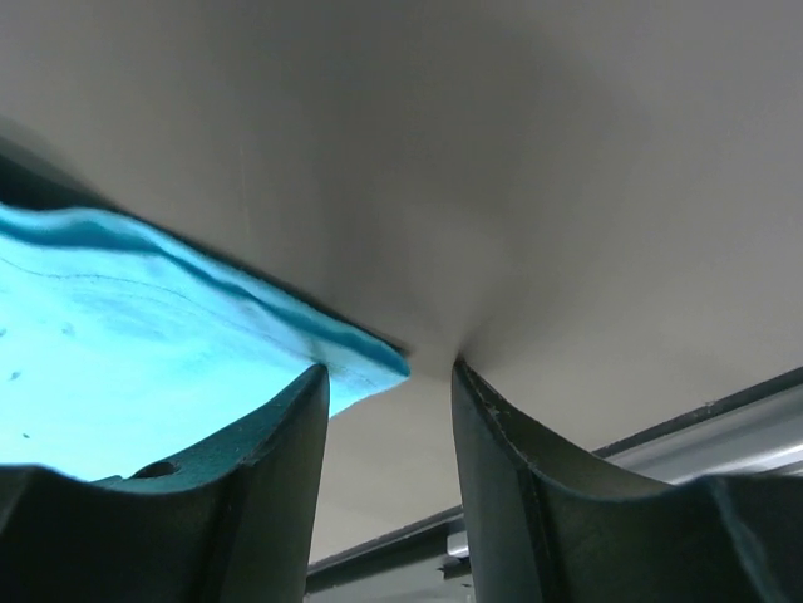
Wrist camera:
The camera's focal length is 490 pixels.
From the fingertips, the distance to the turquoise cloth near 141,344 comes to 2.9 inches.
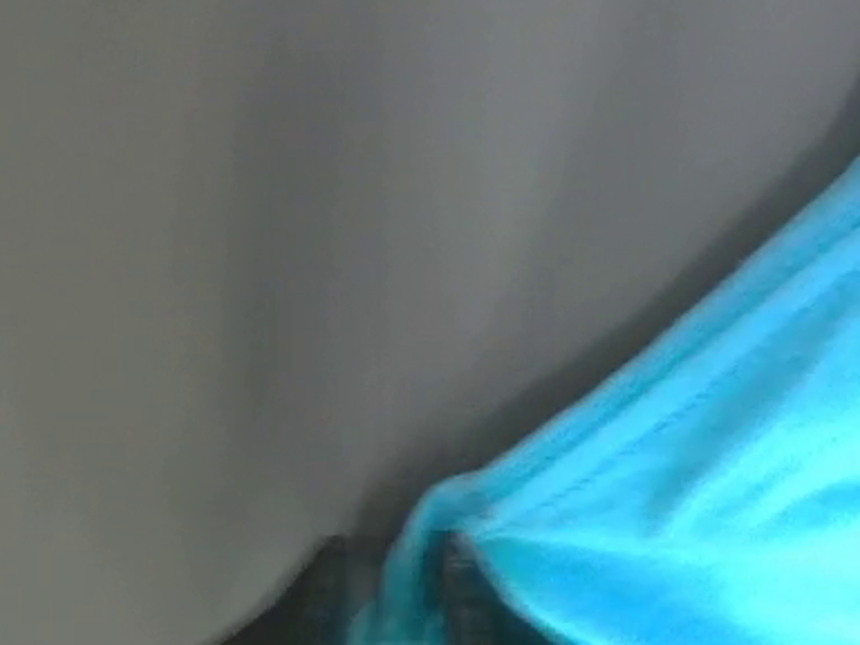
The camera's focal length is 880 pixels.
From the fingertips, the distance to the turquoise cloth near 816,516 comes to 2.6 inches.
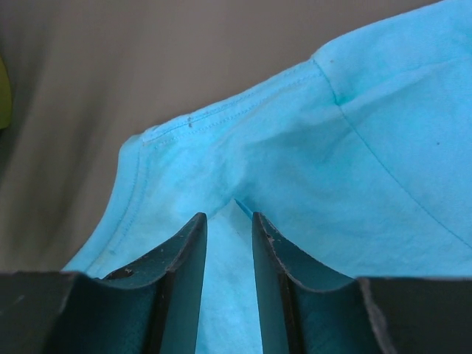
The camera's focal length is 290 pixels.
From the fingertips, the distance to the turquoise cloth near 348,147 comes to 2.8 inches.
